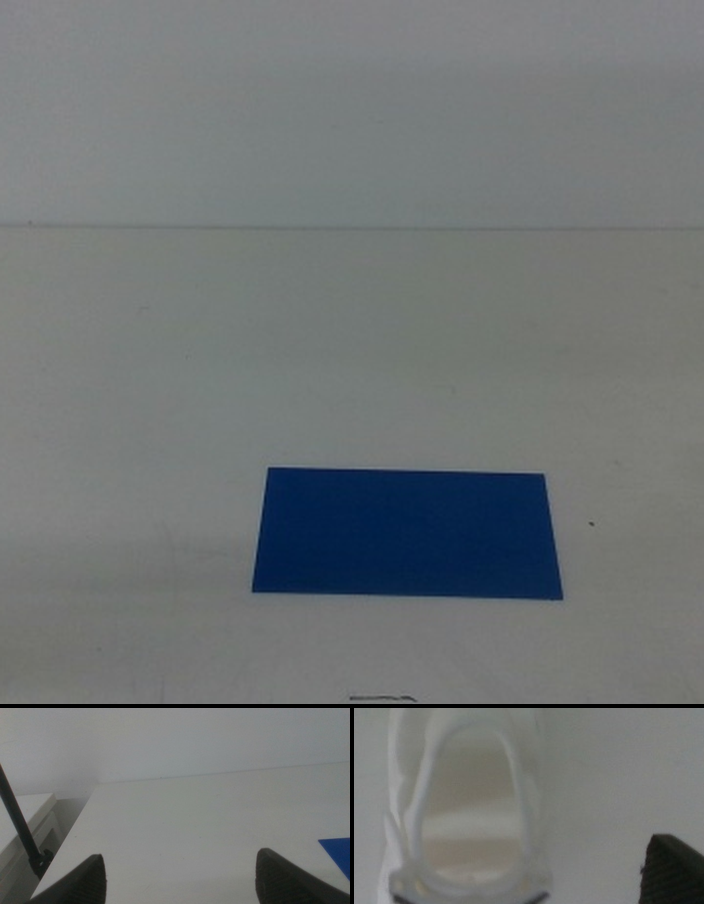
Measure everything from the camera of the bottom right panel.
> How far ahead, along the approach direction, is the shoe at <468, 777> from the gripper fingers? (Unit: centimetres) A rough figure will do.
Roughly 4 cm ahead of the tips.
